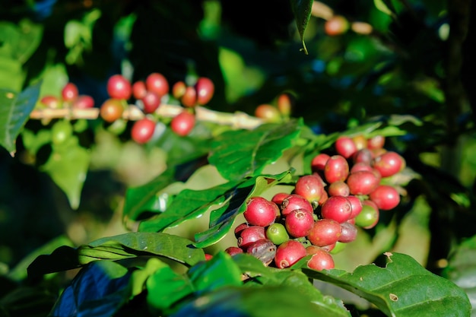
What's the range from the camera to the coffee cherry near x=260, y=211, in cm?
31.7
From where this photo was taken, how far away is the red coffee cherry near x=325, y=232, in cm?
31.8
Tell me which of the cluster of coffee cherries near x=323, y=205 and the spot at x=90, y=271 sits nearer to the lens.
spot at x=90, y=271
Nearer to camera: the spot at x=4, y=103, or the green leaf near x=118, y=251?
green leaf near x=118, y=251
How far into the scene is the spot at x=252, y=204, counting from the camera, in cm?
31.8
